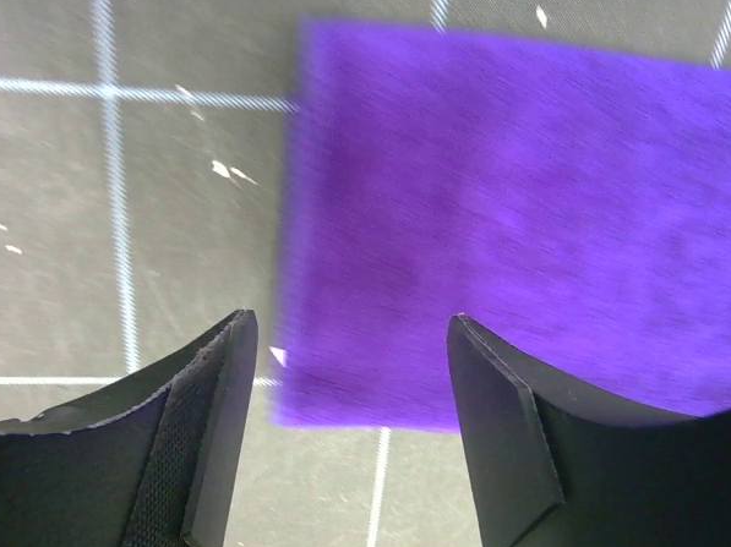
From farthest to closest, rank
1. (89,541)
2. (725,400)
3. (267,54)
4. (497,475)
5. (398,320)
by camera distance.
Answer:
(725,400), (398,320), (267,54), (497,475), (89,541)

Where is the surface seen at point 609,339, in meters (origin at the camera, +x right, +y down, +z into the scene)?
(0.107, 0.029, 0.211)

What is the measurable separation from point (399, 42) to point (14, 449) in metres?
0.151

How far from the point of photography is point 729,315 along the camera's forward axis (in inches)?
8.44

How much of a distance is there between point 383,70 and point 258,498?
0.189 meters

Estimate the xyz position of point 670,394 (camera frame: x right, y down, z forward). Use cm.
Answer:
(14.5, 5.8, 22.7)

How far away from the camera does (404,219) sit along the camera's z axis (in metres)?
0.179

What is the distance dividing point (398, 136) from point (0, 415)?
18.9cm

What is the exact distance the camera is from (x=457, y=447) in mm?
222

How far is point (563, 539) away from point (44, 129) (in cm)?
17.9

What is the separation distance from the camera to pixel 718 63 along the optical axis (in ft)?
0.564

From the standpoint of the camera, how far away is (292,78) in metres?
0.157

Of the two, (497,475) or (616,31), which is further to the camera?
(616,31)

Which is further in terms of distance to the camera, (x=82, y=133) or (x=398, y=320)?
(x=398, y=320)

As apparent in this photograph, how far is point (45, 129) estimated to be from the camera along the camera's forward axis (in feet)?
0.501

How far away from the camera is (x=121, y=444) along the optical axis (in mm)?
66

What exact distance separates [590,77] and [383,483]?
191 millimetres

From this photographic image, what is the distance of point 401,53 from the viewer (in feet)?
0.517

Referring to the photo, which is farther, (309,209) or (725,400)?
(725,400)

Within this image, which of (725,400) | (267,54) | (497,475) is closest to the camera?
(497,475)

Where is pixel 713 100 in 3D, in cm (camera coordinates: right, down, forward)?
(12.9, -6.4, 17.6)

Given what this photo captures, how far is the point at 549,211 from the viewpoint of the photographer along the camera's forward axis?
0.185 m

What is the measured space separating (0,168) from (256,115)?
0.086 meters
